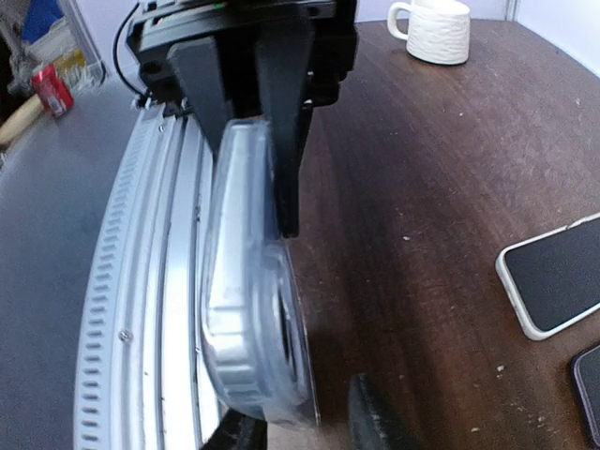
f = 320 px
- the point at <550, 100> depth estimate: 13.3 inches
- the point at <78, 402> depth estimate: 7.1 inches
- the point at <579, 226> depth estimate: 8.2 inches
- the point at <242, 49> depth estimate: 4.4 inches
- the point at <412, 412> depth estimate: 6.4 inches
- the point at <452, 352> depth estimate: 7.2 inches
